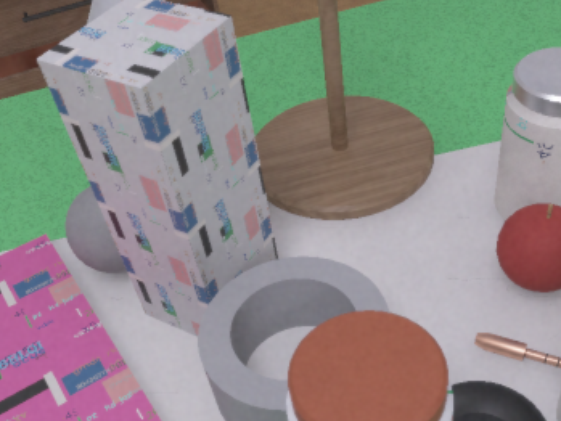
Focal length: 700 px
- Which of the box at (x=166, y=148) and the book at (x=2, y=388) is the camera farther from?
- The book
- distance from camera to the spot at (x=103, y=265)? A rough figure will do.
- 20 in
- Distance of the spot at (x=558, y=71) from the lens? A rough figure will do.
- 18 in
- In terms of distance from the camera, does the spot at (x=150, y=290) exceed the spot at (x=39, y=182)? Reply YES or NO.
- NO
- Estimate the camera's range to the spot at (x=386, y=206). A rough figure will do.
- 21 in
